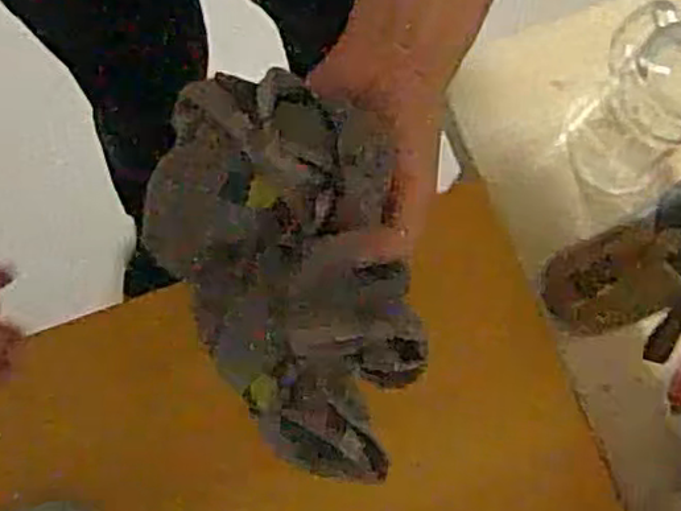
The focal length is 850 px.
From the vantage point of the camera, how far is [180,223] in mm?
430

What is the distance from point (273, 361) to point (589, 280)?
26.5 cm

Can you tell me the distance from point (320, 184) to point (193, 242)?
7.5 centimetres

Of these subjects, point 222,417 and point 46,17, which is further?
point 46,17

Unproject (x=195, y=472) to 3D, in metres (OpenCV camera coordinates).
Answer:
(-0.115, 0.172, 0.669)

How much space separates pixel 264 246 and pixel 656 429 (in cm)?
34.5

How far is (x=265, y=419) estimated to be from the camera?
0.410 m

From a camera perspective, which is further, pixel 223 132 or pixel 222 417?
pixel 222 417

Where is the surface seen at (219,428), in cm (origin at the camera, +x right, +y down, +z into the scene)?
(-9.9, 14.1, 68.8)

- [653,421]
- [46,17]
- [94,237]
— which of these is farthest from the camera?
[94,237]

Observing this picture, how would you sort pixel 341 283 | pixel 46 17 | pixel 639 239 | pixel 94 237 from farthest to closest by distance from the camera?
pixel 94 237
pixel 46 17
pixel 639 239
pixel 341 283

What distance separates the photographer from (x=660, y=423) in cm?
60.3

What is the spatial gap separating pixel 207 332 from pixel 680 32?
0.378 m

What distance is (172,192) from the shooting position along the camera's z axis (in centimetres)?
43.1

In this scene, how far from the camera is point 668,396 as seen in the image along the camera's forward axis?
1.984 feet

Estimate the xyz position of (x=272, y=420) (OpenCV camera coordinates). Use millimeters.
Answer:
(-33, 80, 411)

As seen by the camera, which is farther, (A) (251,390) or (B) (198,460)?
(B) (198,460)

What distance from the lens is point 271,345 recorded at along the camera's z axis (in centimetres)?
40.7

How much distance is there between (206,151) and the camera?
1.380 feet

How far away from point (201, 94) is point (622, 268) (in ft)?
0.965

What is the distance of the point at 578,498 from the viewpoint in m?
0.611

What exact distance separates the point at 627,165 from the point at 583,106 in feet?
0.195

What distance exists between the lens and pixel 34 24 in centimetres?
77.7
